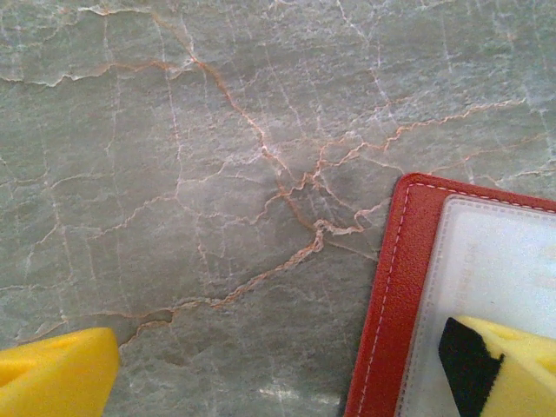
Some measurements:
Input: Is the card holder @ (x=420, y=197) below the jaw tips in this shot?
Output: no
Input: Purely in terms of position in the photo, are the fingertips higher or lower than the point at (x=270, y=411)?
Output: higher
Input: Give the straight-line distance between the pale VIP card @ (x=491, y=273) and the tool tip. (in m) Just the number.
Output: 0.065
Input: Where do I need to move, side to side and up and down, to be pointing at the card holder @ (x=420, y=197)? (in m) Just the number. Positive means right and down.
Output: +0.042, -0.031
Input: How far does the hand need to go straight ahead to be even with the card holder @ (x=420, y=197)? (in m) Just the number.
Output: 0.023
